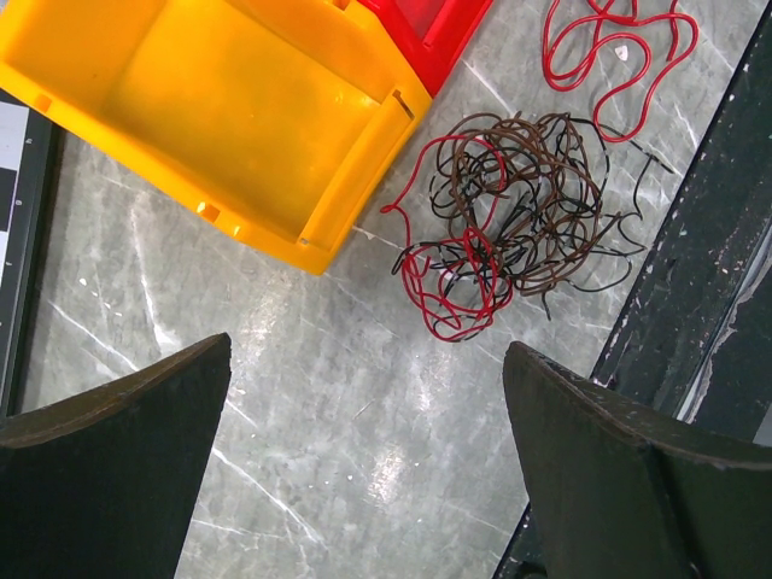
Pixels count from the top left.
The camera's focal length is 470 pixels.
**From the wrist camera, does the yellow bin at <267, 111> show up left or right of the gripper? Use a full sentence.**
Compared with the jaws, the yellow bin at <267, 111> is off to the left.

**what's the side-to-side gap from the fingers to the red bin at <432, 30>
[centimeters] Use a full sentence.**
The lateral move that lines the hand up with the red bin at <432, 30> is 3cm to the right.

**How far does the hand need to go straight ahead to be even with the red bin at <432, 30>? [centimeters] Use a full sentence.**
Counting only the direction the gripper points, the red bin at <432, 30> is ahead of the jaw tips by 18cm.

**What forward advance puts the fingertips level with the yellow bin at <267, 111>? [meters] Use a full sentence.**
Counting only the direction the gripper points, the yellow bin at <267, 111> is ahead of the jaw tips by 0.19m.

